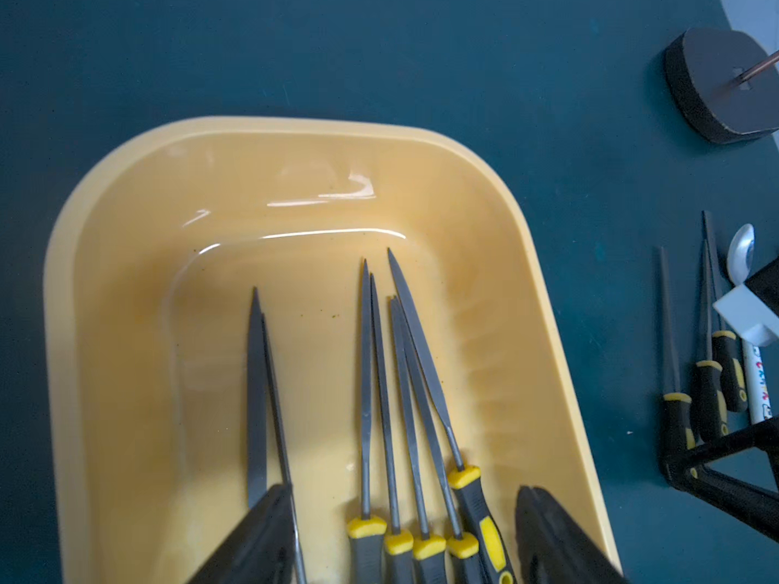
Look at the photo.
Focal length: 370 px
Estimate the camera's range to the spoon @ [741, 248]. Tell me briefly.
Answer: Maybe 0.332m.
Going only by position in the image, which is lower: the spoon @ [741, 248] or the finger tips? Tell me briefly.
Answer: In the image, the finger tips appear lower than the spoon @ [741, 248].
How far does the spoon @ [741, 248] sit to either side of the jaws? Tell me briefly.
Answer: About 0.299m to the right, I think.
